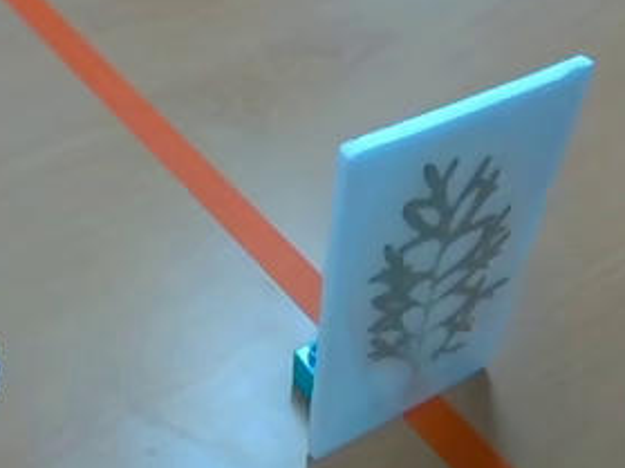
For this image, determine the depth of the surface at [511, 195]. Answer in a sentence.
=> The photo places the surface at [511, 195] at a depth of 0.291 meters.
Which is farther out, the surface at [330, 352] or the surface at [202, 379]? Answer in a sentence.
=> From the camera's viewpoint, the farther of the surface at [330, 352] and the surface at [202, 379] is the surface at [202, 379].
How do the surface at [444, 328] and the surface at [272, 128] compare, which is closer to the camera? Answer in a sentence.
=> In this photo, of the surface at [444, 328] and the surface at [272, 128], the one closer to the camera is the surface at [444, 328].
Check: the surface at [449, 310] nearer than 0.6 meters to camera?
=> Yep.
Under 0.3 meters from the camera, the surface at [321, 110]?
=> Nope.
